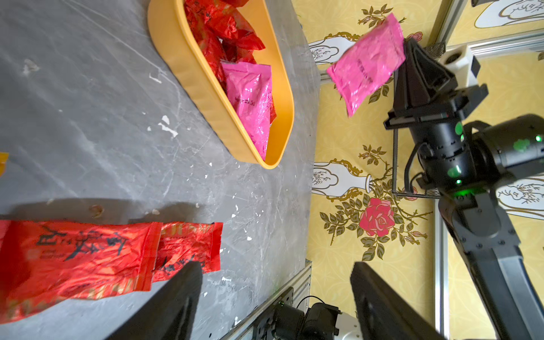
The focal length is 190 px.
how long is the pink sachet at [367, 64] actually, not in the image
[metres] Roughly is fine. 0.10
Tell me if the pink sachet at [367, 64] would slide into a 0.075 metres opening without touching the sides. Yes
